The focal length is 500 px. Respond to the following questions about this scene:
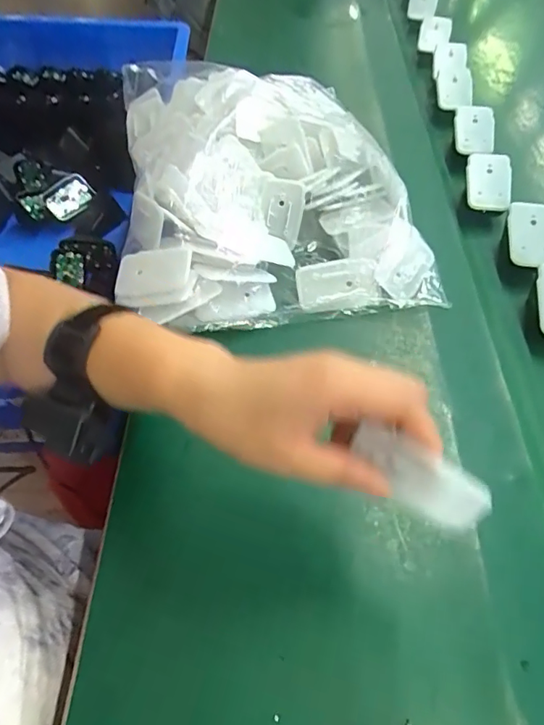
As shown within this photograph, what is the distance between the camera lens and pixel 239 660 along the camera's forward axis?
1.233 feet

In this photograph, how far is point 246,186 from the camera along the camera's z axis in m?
0.476

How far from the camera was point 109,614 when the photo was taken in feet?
1.244

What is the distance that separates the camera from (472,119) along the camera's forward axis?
56.7 centimetres

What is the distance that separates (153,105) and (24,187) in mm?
253

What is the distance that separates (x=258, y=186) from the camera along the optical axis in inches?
18.79

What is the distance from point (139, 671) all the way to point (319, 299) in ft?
1.069

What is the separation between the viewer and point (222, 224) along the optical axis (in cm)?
44.6

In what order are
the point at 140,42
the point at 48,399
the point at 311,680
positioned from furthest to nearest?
the point at 140,42, the point at 311,680, the point at 48,399

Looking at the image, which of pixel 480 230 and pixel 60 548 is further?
pixel 480 230

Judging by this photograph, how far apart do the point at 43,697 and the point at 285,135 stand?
1.634ft

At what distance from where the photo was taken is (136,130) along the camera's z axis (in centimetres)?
52.3

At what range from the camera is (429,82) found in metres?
0.635

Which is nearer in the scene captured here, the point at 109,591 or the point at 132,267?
the point at 109,591

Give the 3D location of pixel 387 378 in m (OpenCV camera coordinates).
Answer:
(0.057, 0.008, 0.251)

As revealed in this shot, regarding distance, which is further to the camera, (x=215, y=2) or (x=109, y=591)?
(x=215, y=2)

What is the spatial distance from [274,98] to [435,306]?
0.857 ft

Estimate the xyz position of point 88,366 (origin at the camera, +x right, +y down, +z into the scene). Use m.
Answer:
(-0.109, 0.002, 0.296)

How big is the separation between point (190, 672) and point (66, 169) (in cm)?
62.3

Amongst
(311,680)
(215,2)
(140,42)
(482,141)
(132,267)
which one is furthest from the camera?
(215,2)

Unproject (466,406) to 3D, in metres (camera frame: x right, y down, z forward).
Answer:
(0.156, 0.035, 0.406)

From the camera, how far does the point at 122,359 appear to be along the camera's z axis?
284 millimetres

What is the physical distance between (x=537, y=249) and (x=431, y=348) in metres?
0.138
